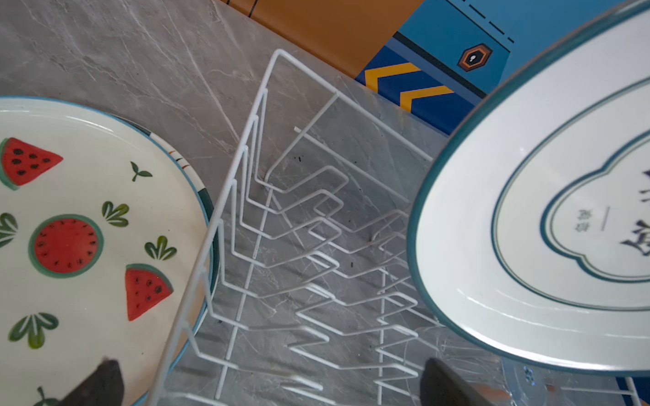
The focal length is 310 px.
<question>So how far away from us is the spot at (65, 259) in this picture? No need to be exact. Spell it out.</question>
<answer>Seven inches</answer>
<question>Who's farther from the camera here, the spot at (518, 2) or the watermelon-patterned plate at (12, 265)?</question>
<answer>The spot at (518, 2)</answer>
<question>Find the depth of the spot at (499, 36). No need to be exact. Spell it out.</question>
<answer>Twenty inches</answer>
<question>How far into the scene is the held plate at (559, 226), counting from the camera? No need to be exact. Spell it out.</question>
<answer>Six inches</answer>
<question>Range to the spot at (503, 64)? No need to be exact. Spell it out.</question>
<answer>Twenty-two inches</answer>
